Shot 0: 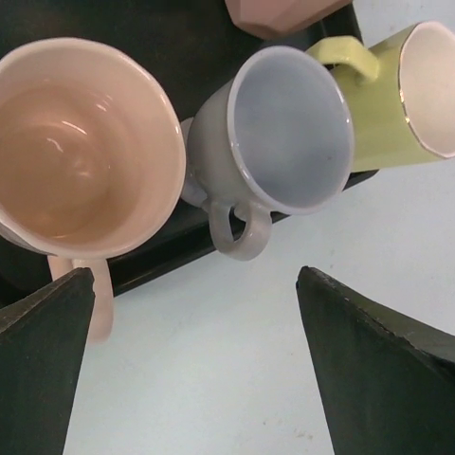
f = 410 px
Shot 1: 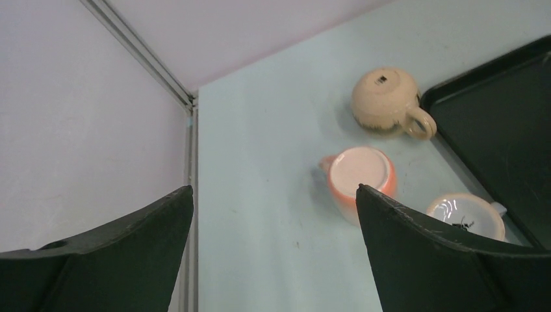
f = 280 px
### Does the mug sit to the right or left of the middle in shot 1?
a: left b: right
b: right

